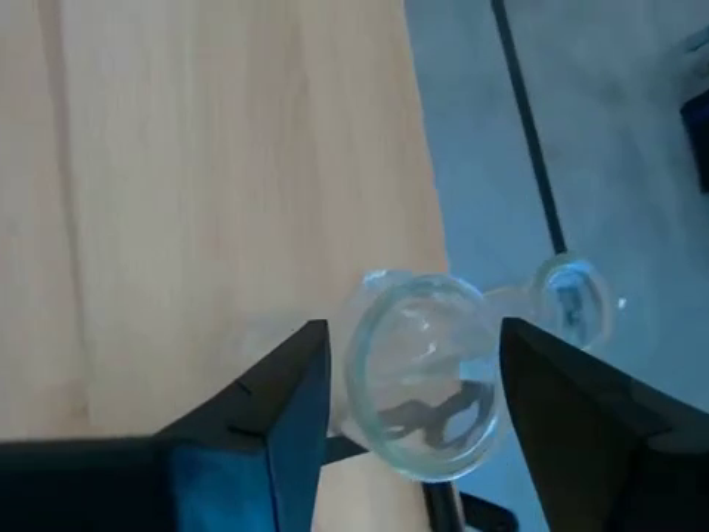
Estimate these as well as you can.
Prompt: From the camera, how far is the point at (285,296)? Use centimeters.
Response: 24.3 cm or so.

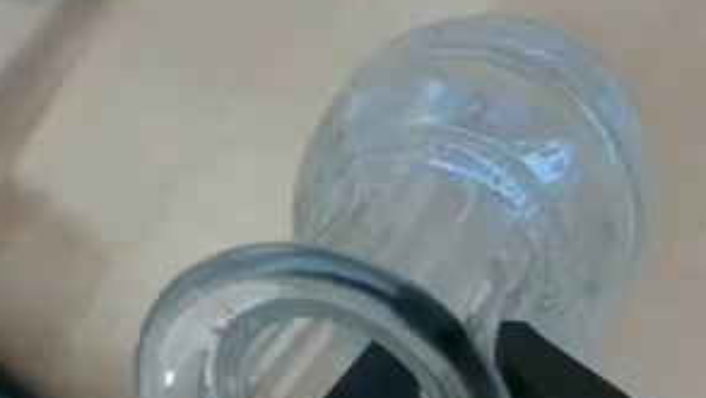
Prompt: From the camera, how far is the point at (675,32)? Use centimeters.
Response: 23.0 cm or so.

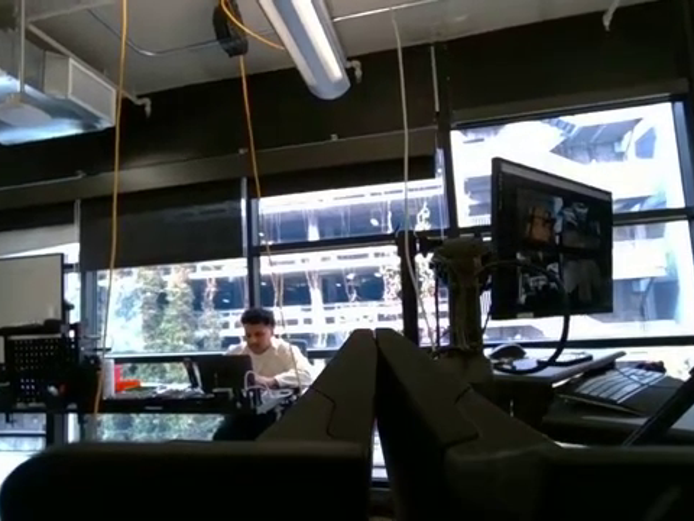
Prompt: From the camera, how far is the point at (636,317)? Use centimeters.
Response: 311.6 cm or so.

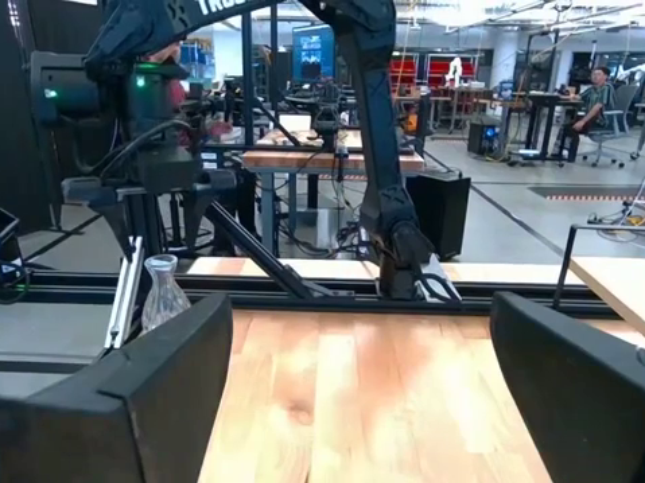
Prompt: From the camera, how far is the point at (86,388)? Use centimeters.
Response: 6.1 cm or so.

